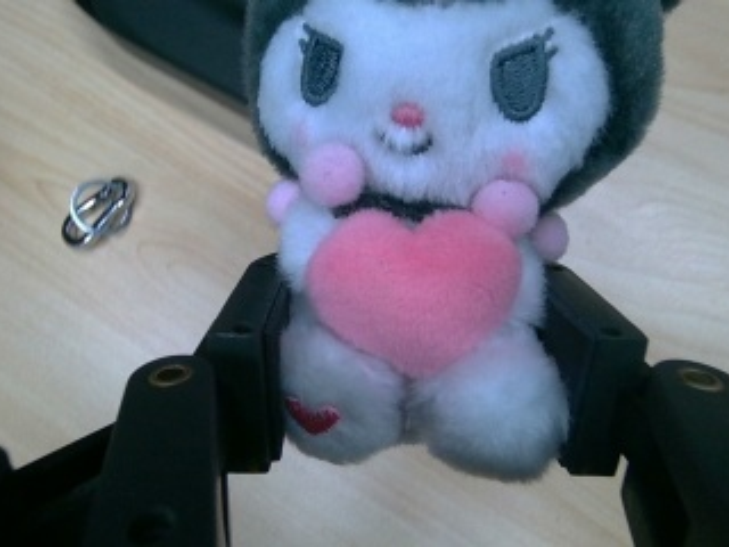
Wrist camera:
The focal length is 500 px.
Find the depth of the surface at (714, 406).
Roughly 63 mm.
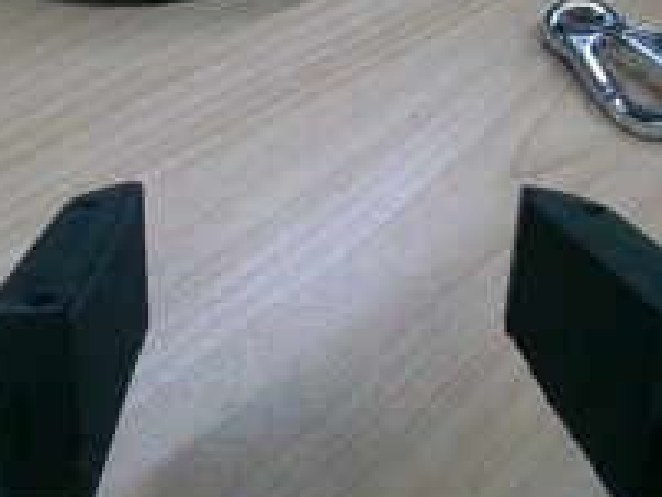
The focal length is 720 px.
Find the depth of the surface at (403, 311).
Roughly 143 mm.
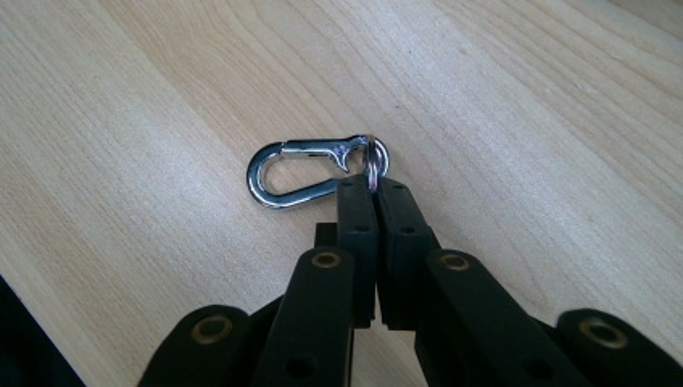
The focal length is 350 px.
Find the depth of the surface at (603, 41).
Roughly 122 mm.
